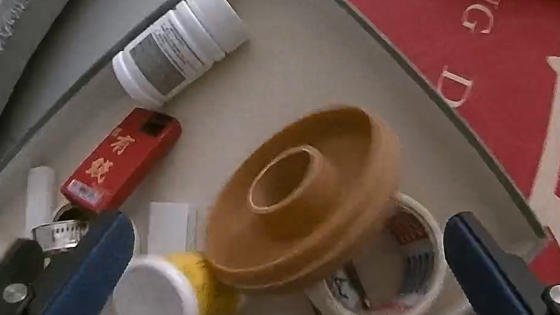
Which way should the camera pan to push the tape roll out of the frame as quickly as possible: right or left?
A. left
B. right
A
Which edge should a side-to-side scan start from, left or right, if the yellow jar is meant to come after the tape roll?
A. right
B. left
A
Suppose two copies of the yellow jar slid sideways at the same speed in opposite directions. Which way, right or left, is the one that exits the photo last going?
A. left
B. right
B
